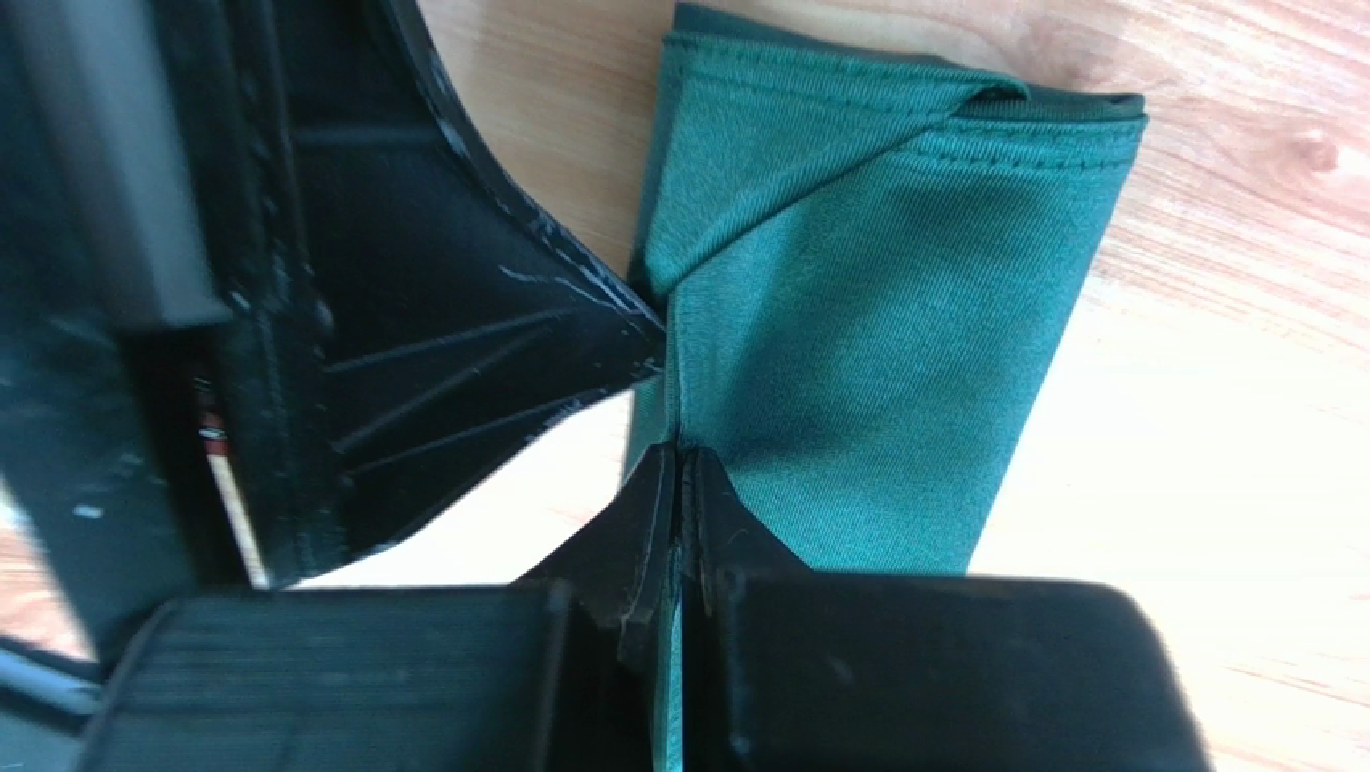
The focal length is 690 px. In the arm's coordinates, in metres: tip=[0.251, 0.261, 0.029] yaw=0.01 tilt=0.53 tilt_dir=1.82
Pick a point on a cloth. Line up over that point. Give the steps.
Cloth: pixel (881, 188)
Where the gripper would land: (686, 422)
Offset right in the picture ≈ 0.039 m
Offset up in the picture ≈ 0.058 m
Picture right, in the arm's axes = (cos(yaw), sin(yaw)) = (cos(0.01), sin(0.01)) = (1.000, 0.010)
Picture up, in the arm's axes = (-sin(yaw), cos(yaw)) = (-0.010, 1.000)
Move = offset right · picture right + offset up · picture up = 0.039 · (1.000, 0.010) + 0.058 · (-0.010, 1.000) = (0.038, 0.058) m
New position = tip + move = (0.251, 0.261) + (0.038, 0.058) = (0.289, 0.319) m
Length of the move = √(0.038² + 0.058²) = 0.069 m
Lined up before the move (within 0.02 m)? 0.069 ≥ 0.02, so no
